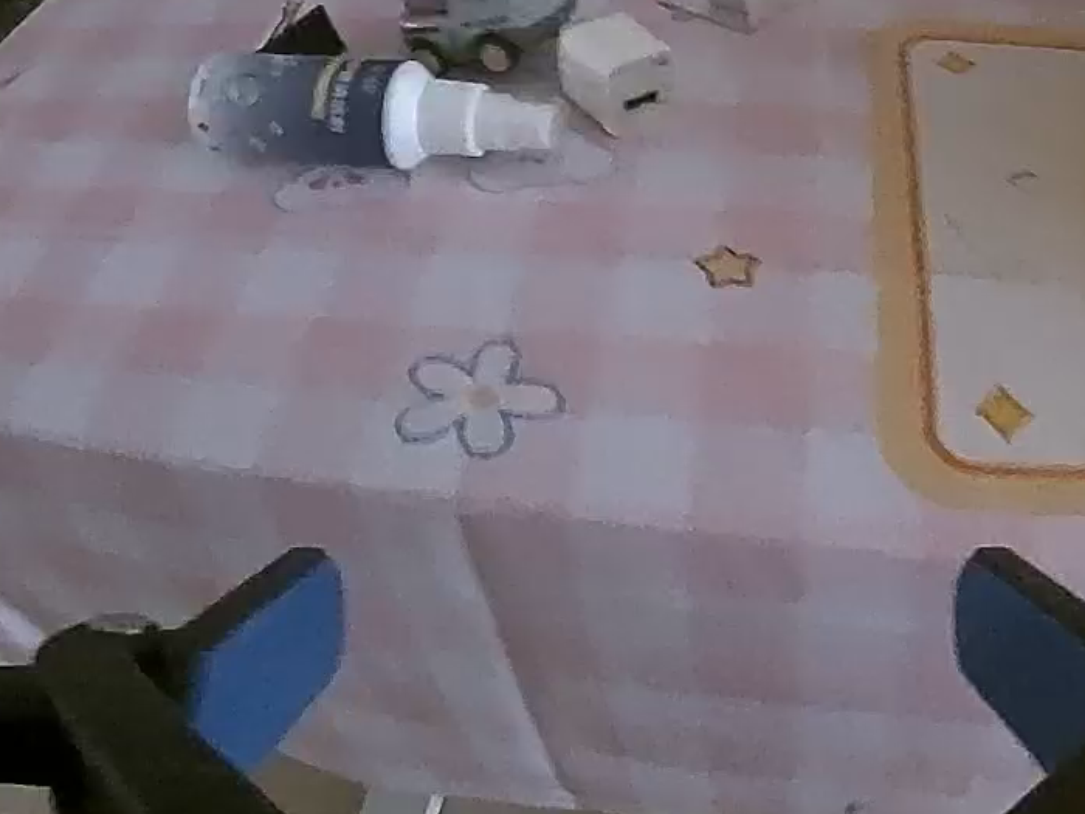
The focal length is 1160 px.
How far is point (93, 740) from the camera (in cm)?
6.9
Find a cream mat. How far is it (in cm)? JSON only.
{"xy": [1071, 315], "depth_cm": 29.1}
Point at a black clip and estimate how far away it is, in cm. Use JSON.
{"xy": [299, 28], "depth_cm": 38.5}
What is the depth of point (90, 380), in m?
0.291
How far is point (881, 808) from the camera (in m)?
0.331
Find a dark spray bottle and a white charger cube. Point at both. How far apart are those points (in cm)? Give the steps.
Dark spray bottle: pixel (358, 109), depth ≈ 32.9 cm
White charger cube: pixel (614, 75), depth ≈ 34.4 cm
Difference in the image plane ≈ 7.5 cm
Depth difference = 34.4 - 32.9 = 1.5 cm
Total distance = √(difference in the image plane² + depth difference²) = √(7.5² + 1.5²) = 7.6 cm
